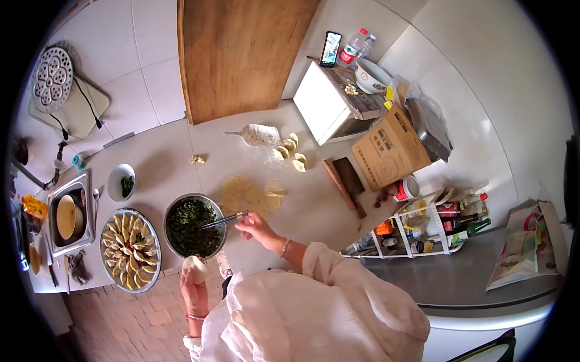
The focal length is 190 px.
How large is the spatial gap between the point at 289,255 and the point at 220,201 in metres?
0.33

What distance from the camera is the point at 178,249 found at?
0.48 meters

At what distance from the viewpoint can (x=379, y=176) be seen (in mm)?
821

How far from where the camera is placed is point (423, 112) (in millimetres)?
553

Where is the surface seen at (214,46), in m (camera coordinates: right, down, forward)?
(-0.251, -0.423, 0.422)

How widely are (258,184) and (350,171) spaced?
0.45 metres

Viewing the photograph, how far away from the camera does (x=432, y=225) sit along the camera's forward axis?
81.1 cm

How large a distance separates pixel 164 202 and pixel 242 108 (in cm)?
51.6

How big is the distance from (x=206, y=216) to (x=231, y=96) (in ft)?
1.57

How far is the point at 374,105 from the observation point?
0.68 m

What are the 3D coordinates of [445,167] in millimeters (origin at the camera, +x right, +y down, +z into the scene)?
(756, -73, 707)

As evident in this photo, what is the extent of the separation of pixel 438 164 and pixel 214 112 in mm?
1100

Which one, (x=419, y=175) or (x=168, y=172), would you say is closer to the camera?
(x=168, y=172)

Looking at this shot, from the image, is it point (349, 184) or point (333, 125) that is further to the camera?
point (349, 184)

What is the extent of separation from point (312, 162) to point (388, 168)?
1.125 feet

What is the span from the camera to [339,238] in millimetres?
727

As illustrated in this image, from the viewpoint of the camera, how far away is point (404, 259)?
2.874 feet

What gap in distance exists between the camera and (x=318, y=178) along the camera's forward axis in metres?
0.79

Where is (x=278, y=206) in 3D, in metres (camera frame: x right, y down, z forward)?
(-0.066, 0.092, 0.703)

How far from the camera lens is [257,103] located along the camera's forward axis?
2.531ft

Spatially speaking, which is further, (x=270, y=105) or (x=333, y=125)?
(x=270, y=105)
